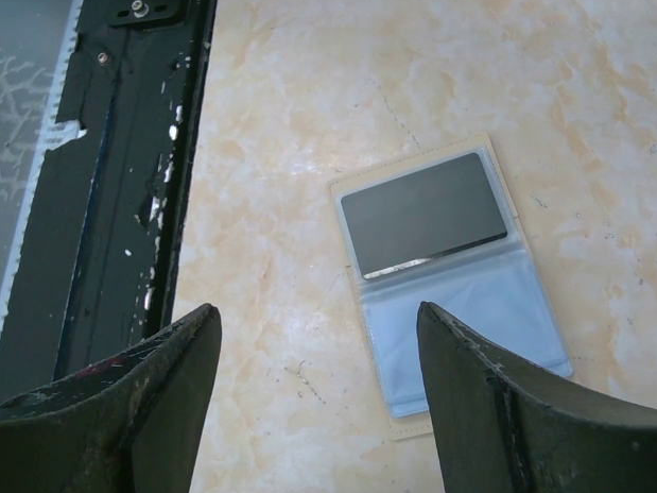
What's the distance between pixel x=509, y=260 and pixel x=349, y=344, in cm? It comes to 10.2 cm.
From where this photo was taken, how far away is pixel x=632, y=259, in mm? Looks like 241 mm.
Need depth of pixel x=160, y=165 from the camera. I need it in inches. 13.3 in or so.
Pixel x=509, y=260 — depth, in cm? Estimated at 25.2 cm.
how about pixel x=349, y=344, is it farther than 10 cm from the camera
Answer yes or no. yes
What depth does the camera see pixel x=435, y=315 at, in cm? Depth: 13.3 cm.
